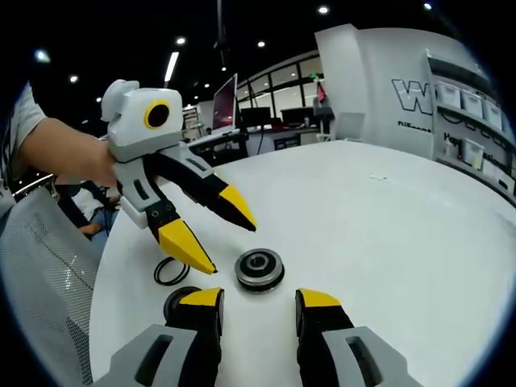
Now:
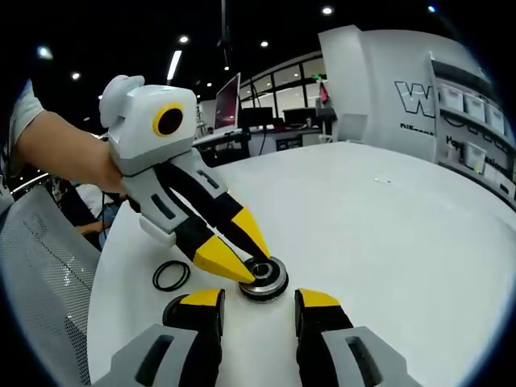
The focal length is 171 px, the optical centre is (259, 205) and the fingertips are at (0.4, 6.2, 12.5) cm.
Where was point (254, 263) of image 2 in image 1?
[251, 255]
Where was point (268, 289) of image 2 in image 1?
[265, 280]
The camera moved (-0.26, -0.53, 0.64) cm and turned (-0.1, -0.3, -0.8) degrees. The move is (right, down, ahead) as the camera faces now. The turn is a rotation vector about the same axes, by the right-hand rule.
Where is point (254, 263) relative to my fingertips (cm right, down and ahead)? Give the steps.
In image 1: (251, 255)
Lens distortion: small
Without the rotation = (251, 255) rotated by (0.1, 0.3, 0.8) degrees = (251, 255)
Disparity in y = 255 - 263 = -8 px, too small to triangulate
Depth by eye ≈ 14.2 cm
Right of the camera ≈ -0.5 cm
Down from the camera ≈ 5.0 cm
Offset = (right, down, depth) - fingertips = (-0.5, 5.0, 14.2) - (0.4, 6.2, 12.5) = (-0.9, -1.2, 1.7) cm
Would the fingertips close on that exact spot? no
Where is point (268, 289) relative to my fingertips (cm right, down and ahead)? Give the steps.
In image 1: (265, 280)
Lens distortion: small
Without the rotation = (265, 280) rotated by (0.1, 0.3, 0.8) degrees = (265, 280)
Disparity in y = 280 - 289 = -9 px, too small to triangulate
Depth by eye ≈ 11.9 cm
Right of the camera ≈ 0.7 cm
Down from the camera ≈ 6.4 cm
Offset = (right, down, depth) - fingertips = (0.7, 6.4, 11.9) - (0.4, 6.2, 12.5) = (0.3, 0.2, -0.6) cm
Would the fingertips close on that exact spot? yes
